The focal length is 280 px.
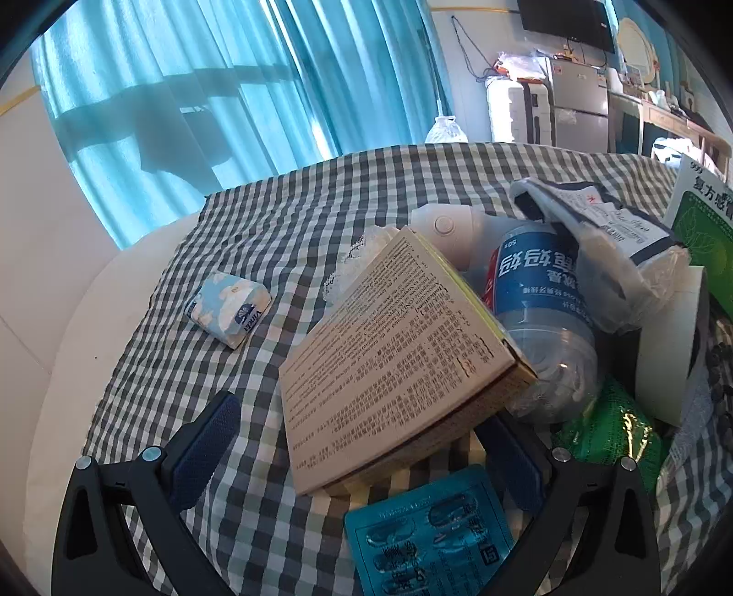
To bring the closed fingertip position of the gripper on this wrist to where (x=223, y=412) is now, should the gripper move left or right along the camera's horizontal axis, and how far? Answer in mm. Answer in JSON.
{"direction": "left", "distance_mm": 48}

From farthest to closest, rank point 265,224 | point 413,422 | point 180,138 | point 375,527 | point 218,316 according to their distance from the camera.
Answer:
point 180,138, point 265,224, point 218,316, point 375,527, point 413,422

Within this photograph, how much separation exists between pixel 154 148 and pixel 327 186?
0.718m

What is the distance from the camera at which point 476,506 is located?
0.300ft

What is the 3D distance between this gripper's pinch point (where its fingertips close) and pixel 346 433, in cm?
3.6

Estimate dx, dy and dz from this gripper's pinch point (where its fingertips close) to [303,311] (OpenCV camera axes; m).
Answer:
(-0.038, -0.037, 0.077)

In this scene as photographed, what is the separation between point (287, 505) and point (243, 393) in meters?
0.079

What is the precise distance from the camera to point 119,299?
1.117 ft

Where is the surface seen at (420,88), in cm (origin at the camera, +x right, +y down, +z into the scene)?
(40.8, -143.4, 133.0)

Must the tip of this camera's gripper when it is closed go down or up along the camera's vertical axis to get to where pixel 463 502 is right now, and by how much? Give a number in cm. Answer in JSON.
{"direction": "down", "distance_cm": 4.6}

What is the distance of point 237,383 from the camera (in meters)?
0.178

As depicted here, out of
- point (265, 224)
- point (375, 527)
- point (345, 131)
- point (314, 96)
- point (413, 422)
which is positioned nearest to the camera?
point (413, 422)

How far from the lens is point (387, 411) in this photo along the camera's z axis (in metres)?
0.086

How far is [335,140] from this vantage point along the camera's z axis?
5.659 feet

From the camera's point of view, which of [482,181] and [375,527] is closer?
[375,527]

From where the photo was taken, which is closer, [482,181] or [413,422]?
[413,422]

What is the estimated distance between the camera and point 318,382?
0.119 metres

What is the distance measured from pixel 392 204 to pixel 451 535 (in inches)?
10.05

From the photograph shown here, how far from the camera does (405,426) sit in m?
0.079

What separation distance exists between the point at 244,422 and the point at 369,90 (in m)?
1.981

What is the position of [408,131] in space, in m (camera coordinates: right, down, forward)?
(0.354, -1.233, 1.591)

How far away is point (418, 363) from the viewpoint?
0.275 feet

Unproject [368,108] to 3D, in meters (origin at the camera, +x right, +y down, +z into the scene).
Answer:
(0.084, -1.374, 1.513)

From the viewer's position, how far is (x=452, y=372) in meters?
0.074

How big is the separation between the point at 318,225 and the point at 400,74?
1.779 metres

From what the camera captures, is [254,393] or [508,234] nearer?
[508,234]

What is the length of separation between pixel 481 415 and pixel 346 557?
0.100 metres
